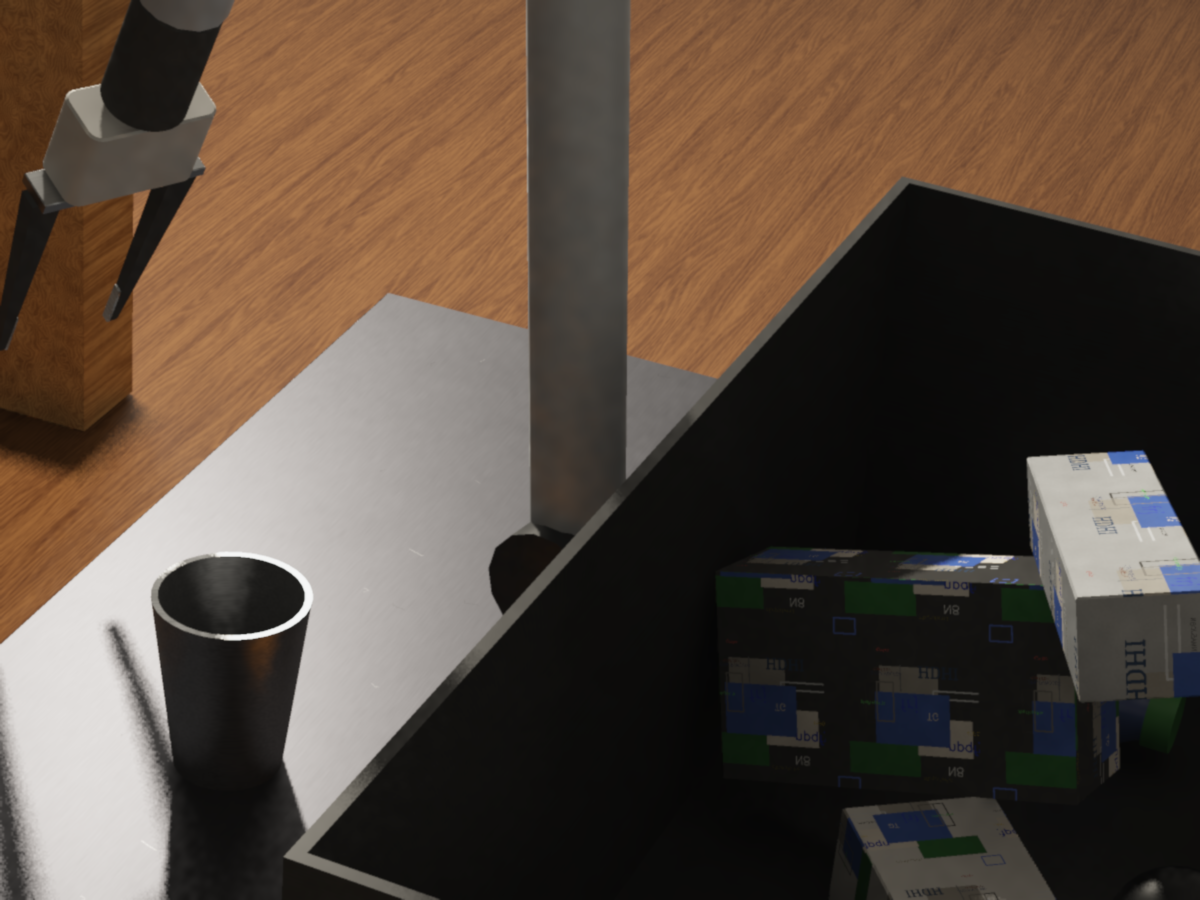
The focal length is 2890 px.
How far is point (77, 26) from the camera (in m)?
2.662
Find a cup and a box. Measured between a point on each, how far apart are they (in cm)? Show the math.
Cup: at (229, 674), depth ~ 123.5 cm
Box: at (1116, 575), depth ~ 103.9 cm
Offset in the image plane ~ 34.7 cm
Depth offset = 123.5 - 103.9 = 19.6 cm
Total distance = sqrt(offset in the image plane**2 + depth offset**2) = sqrt(34.7**2 + 19.6**2) = 39.9 cm
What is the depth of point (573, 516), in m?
1.255
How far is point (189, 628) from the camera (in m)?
1.228
